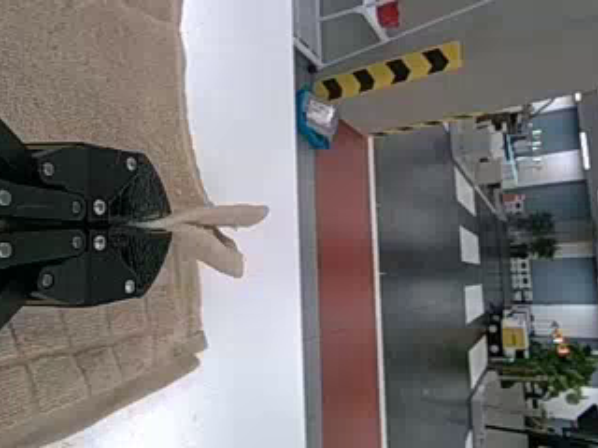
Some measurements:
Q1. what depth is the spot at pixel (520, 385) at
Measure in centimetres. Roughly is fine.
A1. Approx. 801 cm.

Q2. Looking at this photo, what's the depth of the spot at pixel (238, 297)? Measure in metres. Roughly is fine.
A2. Approx. 0.37 m.

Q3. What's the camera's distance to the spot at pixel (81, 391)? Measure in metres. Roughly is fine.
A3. Approx. 0.24 m.

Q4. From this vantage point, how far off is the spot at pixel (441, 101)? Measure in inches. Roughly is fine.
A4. Approx. 94 in.

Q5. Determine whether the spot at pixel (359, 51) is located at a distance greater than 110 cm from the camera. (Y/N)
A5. Y.

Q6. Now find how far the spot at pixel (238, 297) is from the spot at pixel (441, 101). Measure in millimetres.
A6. Approx. 2344 mm.

